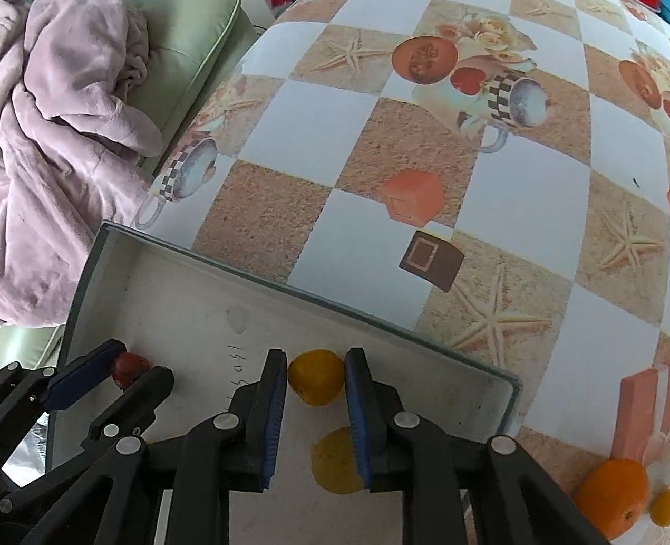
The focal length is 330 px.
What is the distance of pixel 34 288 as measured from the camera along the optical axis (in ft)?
1.109

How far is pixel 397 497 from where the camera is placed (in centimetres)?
10.9

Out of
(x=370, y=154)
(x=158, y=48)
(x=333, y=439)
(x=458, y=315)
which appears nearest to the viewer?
(x=333, y=439)

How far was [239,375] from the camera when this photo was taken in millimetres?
137

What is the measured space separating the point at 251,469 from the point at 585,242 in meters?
0.160

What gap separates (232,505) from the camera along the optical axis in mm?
121

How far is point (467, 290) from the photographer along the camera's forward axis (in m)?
0.130

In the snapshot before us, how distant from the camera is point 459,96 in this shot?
0.154 m

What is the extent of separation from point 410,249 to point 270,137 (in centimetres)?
10.3

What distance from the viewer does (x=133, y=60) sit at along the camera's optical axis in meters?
0.388

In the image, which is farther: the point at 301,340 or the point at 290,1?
the point at 290,1

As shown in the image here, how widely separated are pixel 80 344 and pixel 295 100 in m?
0.199

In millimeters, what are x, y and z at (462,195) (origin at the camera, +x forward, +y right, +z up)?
(141, 60, 36)

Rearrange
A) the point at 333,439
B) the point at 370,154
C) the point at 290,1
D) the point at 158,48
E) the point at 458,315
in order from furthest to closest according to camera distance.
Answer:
the point at 290,1 → the point at 158,48 → the point at 370,154 → the point at 458,315 → the point at 333,439

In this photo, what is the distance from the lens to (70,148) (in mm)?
299

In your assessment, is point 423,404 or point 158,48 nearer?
point 423,404

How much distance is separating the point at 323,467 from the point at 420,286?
3.25 inches

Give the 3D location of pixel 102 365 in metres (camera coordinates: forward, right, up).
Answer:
(0.132, -0.120, -0.048)

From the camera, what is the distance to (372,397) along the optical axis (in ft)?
0.285

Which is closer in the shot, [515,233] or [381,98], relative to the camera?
[515,233]

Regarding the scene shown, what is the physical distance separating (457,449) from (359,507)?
0.070 metres

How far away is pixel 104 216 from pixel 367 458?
1.588 ft

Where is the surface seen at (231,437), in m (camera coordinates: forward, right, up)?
(0.068, -0.025, -0.040)
